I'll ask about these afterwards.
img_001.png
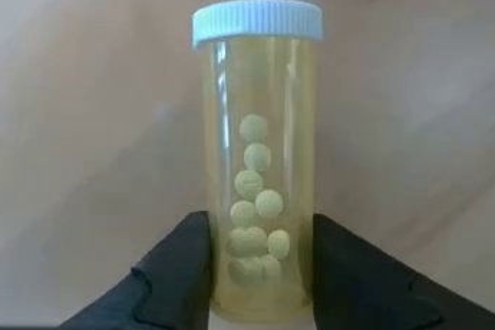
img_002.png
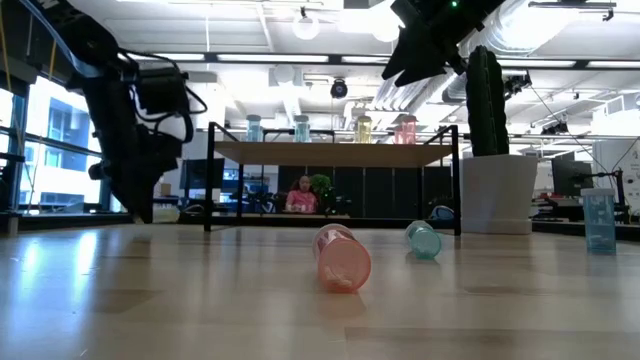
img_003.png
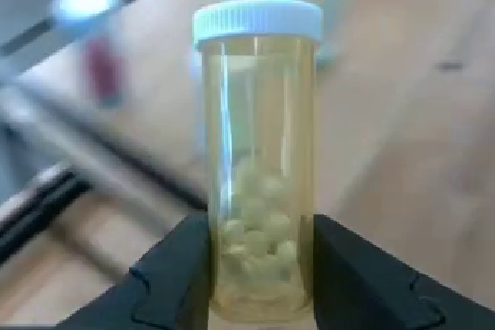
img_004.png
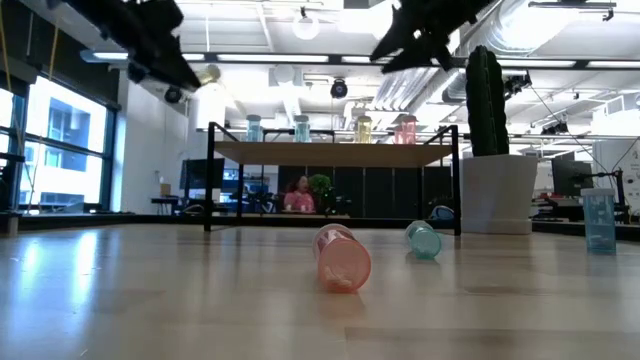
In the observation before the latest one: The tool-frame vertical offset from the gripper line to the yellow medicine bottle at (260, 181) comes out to two centimetres up.
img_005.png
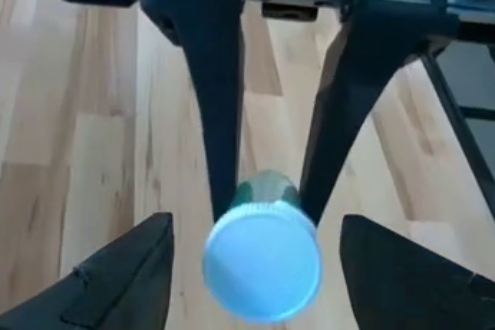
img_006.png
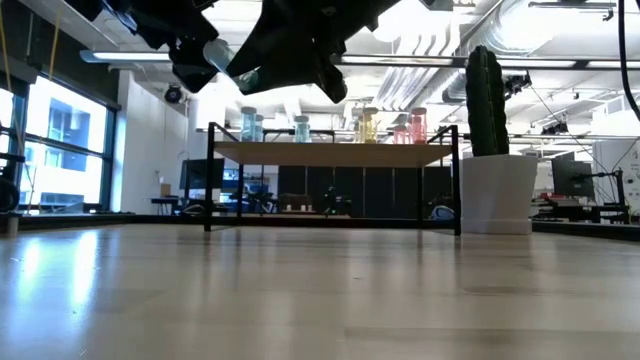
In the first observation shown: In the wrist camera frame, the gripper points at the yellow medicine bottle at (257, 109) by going up.
